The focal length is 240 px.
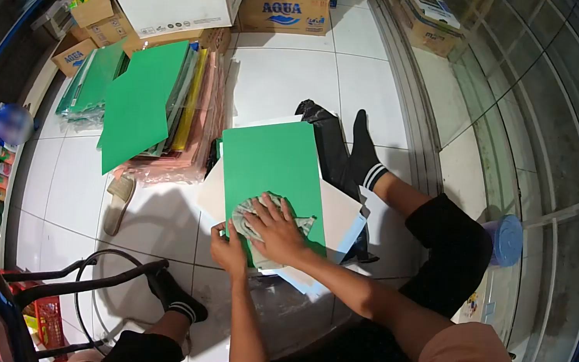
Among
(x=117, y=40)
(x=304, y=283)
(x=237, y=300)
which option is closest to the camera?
(x=237, y=300)

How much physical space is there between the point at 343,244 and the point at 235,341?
299 millimetres

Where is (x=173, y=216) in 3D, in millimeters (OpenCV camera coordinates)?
(-338, 107, 637)

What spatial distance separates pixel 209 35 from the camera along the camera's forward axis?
0.64 m

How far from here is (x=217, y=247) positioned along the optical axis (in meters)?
0.46

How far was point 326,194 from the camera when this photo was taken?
1.757 ft

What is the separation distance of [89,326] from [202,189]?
26.18 inches

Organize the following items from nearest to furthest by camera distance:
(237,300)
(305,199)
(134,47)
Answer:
1. (237,300)
2. (305,199)
3. (134,47)

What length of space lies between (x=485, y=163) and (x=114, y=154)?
1023 millimetres

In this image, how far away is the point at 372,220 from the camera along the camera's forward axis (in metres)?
0.64

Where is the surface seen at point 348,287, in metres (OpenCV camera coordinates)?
(0.108, 0.188, 0.386)

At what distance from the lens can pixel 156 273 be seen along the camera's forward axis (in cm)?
53.9

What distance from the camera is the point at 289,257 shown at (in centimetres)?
43.9

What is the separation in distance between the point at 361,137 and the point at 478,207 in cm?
40.8

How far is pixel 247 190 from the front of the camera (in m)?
0.54

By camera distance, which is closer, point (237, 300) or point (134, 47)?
point (237, 300)

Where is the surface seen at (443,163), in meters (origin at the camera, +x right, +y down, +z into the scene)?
(0.422, -0.045, 0.548)

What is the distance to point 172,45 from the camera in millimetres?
535

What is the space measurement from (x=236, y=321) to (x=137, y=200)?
0.52 m

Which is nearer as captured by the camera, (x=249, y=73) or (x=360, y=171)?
(x=360, y=171)

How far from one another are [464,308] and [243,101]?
0.90 meters

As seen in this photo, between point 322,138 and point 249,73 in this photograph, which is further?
point 249,73

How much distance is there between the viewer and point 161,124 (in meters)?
0.46
